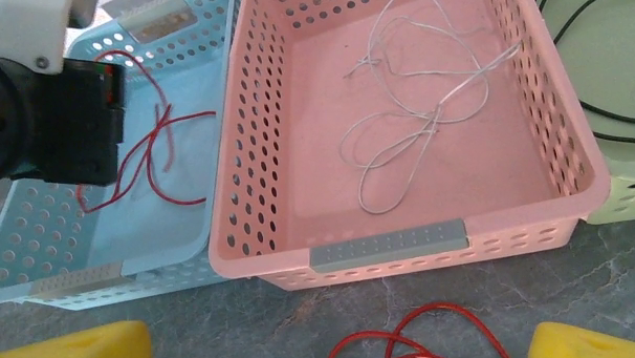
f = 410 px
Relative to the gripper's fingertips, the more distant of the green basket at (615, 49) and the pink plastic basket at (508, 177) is the green basket.
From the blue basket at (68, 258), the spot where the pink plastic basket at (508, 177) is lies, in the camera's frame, 363mm right, 71mm up and 93mm back.
